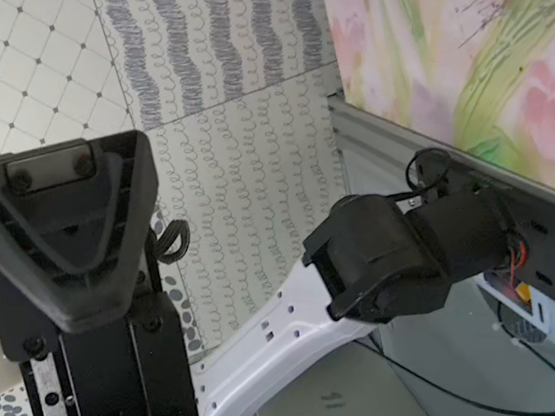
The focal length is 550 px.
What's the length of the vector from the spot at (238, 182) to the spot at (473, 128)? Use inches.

about 13.4 in

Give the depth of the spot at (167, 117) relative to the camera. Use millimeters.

about 683 mm

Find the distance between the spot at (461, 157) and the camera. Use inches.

about 20.2 in

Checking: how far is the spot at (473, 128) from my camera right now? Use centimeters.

about 48.2 cm

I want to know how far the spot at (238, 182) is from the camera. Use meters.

about 0.747 m

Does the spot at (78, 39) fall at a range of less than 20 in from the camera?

no

